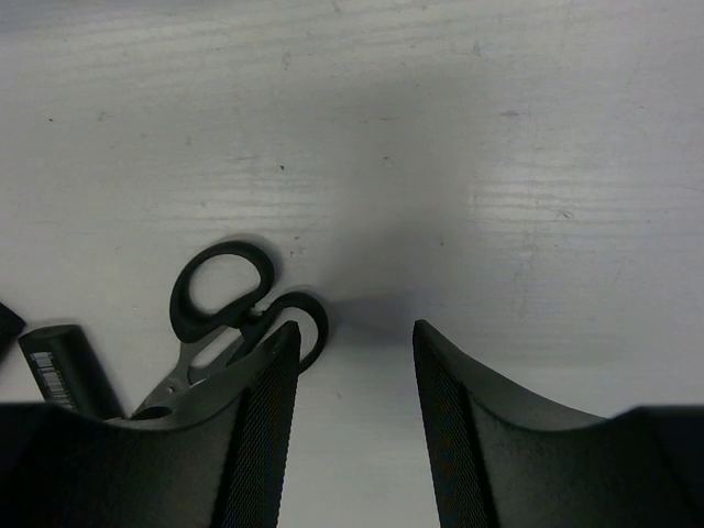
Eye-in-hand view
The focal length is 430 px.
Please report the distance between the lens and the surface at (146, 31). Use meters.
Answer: 0.129 meters
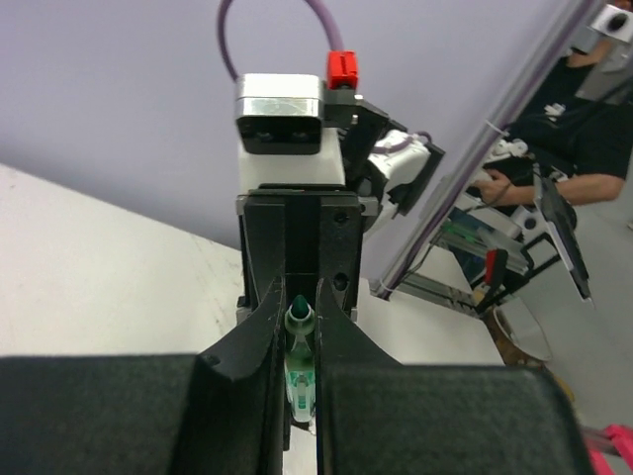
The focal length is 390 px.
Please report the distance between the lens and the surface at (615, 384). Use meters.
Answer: 2.013 meters
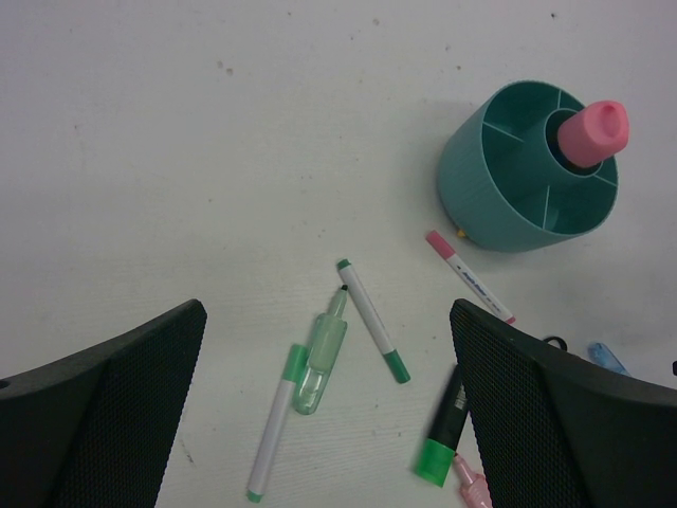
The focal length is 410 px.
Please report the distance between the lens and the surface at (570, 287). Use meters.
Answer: 0.453 meters
